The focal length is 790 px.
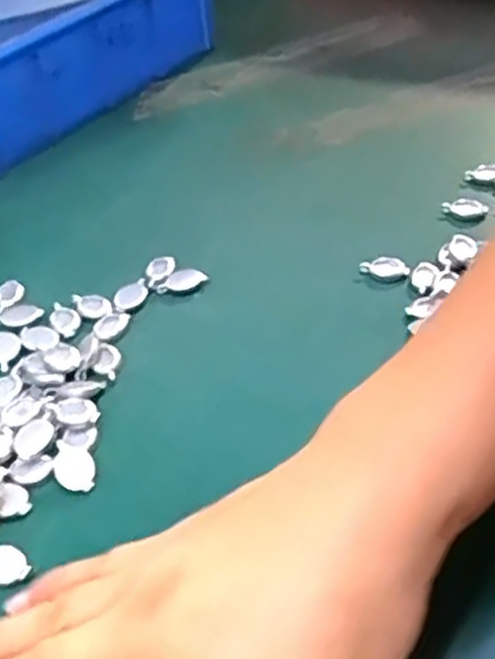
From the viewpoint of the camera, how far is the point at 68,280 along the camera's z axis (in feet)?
1.293

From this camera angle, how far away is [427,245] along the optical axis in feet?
1.274

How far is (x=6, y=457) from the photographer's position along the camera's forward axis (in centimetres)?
31.4

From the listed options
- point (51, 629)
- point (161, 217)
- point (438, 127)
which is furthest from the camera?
point (438, 127)

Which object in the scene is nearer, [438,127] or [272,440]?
[272,440]

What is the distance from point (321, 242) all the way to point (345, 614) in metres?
0.233

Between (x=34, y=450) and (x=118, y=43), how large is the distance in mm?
290

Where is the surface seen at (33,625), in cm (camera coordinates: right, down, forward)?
(-6.5, 8.9, 24.5)

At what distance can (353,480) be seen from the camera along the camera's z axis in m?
0.226

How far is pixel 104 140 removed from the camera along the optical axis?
487mm

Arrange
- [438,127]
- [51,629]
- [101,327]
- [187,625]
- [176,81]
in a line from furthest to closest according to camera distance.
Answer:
[176,81] > [438,127] > [101,327] > [51,629] > [187,625]

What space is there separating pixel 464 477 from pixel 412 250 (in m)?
0.182

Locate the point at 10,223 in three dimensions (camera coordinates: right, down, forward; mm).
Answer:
(-128, -58, 435)

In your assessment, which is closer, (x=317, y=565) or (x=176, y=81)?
(x=317, y=565)

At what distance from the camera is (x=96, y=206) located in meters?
0.440

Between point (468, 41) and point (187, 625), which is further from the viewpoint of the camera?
point (468, 41)

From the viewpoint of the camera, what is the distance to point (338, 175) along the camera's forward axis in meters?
0.442

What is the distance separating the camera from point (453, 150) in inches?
17.69

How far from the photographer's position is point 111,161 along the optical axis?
46.9 centimetres

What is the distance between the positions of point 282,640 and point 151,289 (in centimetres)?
21.4

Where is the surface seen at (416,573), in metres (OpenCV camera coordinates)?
(0.046, 0.066, 0.214)

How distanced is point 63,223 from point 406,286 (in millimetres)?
188

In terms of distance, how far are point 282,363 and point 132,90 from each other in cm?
26.7
